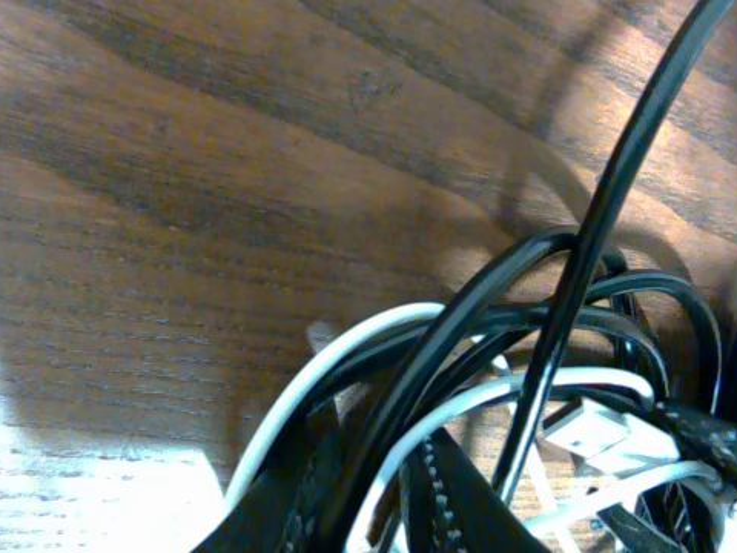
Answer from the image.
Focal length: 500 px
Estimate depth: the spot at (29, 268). 7.2 cm
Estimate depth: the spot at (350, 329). 8.7 cm
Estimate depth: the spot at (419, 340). 8.1 cm
